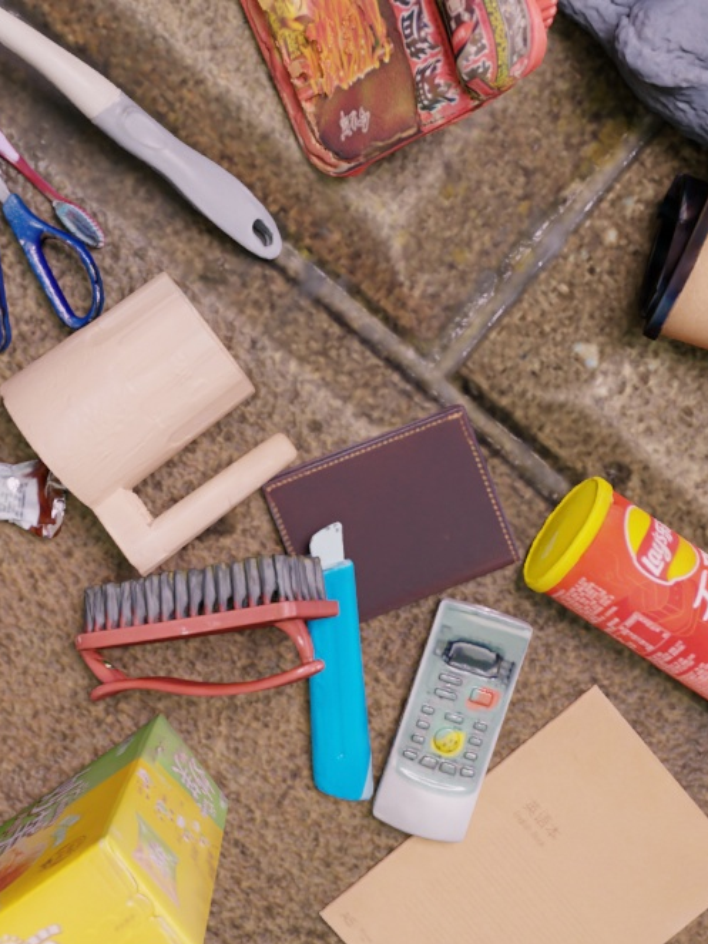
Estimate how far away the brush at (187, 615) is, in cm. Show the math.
Edges: (77, 649), (338, 607)
Physical size across the line of sight ≈ 14.1 cm
Size in pixels = √((338 − 77)² + (649 − 607)²) = 264 px
Focal length ≈ 1310 px
Distance = focal length × physical size / size in pixels = 1310 × 14.1 / 264 = 70.0 cm
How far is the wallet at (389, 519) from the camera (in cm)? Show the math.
Edges: (286, 551), (488, 472)
Physical size across the line of sight ≈ 12.1 cm
Size in pixels = √((488 − 286)² + (551 − 472)²) = 217 px
Distance = focal length × physical size / size in pixels = 1310 × 12.1 / 217 = 73.0 cm
